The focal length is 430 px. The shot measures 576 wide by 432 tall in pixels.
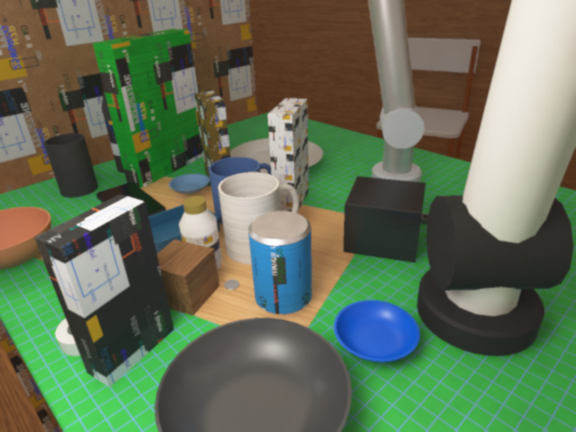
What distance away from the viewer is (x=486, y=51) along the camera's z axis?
7.863 ft

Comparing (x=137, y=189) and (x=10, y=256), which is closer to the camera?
(x=10, y=256)

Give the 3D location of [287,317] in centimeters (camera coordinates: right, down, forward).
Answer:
(-0.1, 12.4, 53.2)

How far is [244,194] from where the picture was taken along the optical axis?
66.5 centimetres

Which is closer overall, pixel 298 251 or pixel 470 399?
pixel 470 399

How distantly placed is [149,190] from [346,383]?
1.961ft

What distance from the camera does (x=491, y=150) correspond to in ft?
1.262

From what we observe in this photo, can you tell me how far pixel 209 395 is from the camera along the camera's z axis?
0.433 metres

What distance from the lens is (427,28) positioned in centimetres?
248.0

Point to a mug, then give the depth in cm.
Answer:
(248, 208), 58.5 cm

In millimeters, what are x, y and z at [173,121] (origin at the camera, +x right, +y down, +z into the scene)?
(-237, -194, 897)

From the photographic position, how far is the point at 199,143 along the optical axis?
0.980 meters

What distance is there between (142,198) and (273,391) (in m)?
0.499

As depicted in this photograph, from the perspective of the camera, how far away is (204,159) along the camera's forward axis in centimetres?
89.7

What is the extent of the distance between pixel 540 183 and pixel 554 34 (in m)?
0.125

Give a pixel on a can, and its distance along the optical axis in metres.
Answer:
(281,262), 0.491 metres

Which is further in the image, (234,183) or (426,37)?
(426,37)

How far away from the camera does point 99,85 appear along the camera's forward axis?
3.376ft

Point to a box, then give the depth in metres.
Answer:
[151, 102], 0.836 metres

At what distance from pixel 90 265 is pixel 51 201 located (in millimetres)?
522
